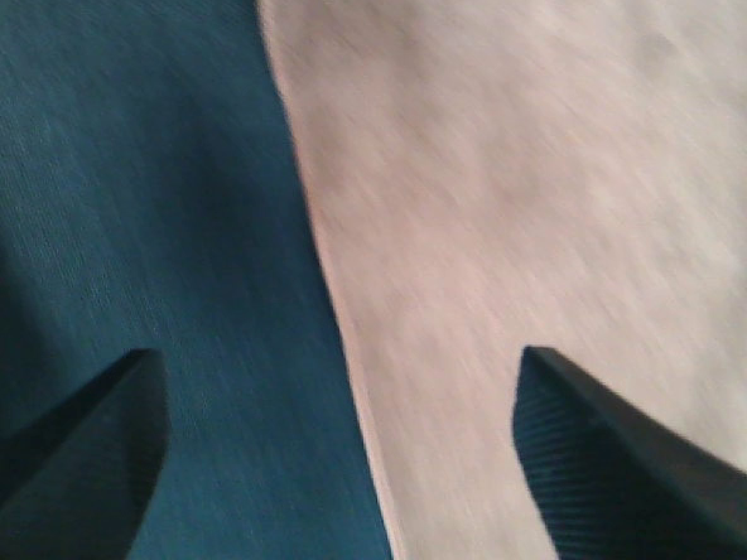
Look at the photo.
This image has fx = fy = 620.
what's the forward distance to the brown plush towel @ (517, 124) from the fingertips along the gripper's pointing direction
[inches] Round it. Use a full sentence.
Along where the gripper points, the separation between its tips and the brown plush towel @ (517, 124) is 4 inches.
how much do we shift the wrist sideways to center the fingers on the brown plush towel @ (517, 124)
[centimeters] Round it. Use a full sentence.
Laterally, the brown plush towel @ (517, 124) lies away from the gripper tips by 6 centimeters to the right.
